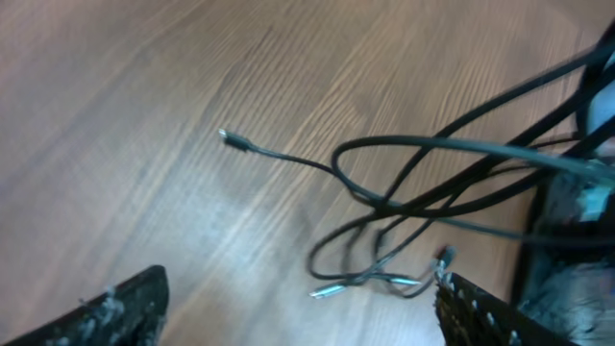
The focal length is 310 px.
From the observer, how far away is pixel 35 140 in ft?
1.068

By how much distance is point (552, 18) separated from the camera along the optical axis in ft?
2.146

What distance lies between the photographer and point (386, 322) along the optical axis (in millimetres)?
370

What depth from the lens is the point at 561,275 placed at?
0.397 meters

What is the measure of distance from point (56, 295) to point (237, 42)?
35.4 cm

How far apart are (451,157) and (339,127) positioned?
181 millimetres

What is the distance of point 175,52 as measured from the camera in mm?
398

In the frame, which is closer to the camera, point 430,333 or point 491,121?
point 430,333

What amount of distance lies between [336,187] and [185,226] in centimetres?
18.6

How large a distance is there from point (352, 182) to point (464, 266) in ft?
0.635

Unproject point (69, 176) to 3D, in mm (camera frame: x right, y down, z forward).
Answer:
(-251, 3, 325)

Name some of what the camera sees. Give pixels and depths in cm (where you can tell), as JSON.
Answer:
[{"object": "cables", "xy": [422, 144]}, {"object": "plug", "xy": [228, 137], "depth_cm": 38.2}]

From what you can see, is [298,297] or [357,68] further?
[357,68]

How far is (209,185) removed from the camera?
1.185 feet

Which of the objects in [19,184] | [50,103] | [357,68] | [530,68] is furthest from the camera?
[530,68]

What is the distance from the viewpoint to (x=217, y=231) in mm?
349

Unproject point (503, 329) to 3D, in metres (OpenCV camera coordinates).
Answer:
(0.041, 0.033, 0.066)

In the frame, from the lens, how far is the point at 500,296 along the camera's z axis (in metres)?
0.424
